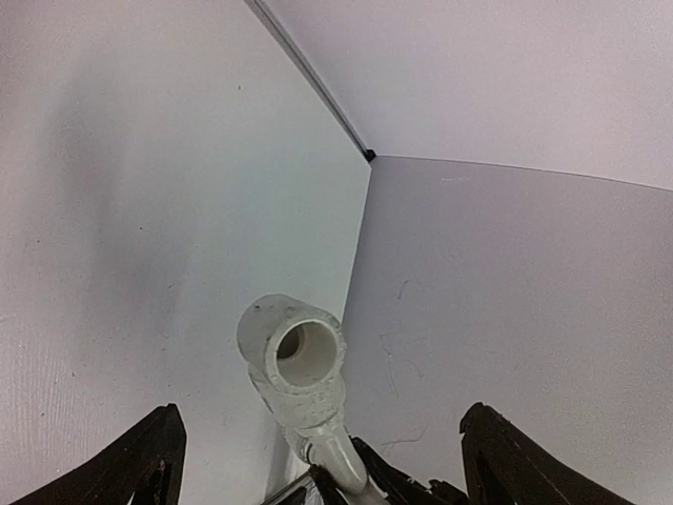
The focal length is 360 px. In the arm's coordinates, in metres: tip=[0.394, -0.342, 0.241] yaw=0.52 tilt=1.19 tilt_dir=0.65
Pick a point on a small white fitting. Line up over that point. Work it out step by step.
Small white fitting: at (300, 352)
Spot straight below the gripper: (12, 284)
Gap right in the image ≈ 0.043 m
Gap up in the image ≈ -0.010 m
Image right, in the arm's axes = (cos(yaw), sin(yaw)) = (cos(0.52), sin(0.52)) = (0.868, 0.497)
Image up, in the arm's axes = (-sin(yaw), cos(yaw)) = (-0.497, 0.868)
Move = gap right × image right + gap up × image up = 0.043 × (0.868, 0.497) + (-0.010) × (-0.497, 0.868) = (0.042, 0.013) m
Goal = tip + move = (0.394, -0.342) + (0.042, 0.013) = (0.436, -0.329) m
Distance to move = √(0.042² + 0.013²) = 0.044 m
Lined up before moving (within 0.02 m)? 0.044 ≥ 0.02, so no
